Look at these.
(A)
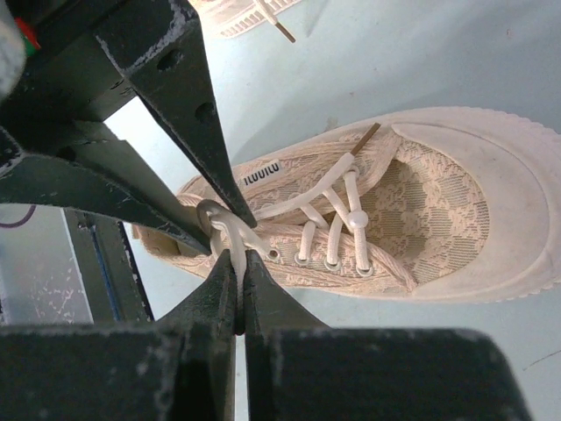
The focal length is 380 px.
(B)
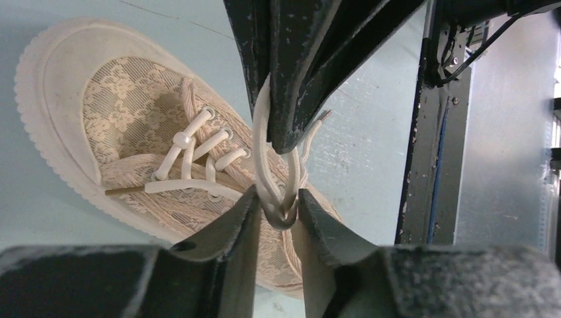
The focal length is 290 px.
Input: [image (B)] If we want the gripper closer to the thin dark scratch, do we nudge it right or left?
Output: left
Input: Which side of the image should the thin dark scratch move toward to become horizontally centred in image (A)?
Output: left
